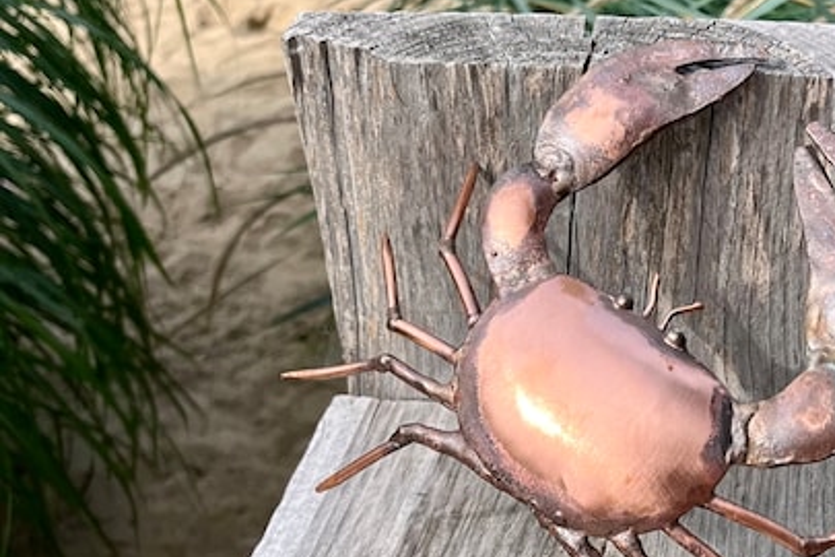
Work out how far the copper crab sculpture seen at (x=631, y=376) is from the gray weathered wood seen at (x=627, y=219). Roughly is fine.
about 9cm
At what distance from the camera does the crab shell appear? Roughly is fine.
about 54cm
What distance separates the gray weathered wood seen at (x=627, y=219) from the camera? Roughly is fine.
about 61cm
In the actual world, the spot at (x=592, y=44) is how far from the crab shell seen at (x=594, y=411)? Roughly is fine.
about 13cm
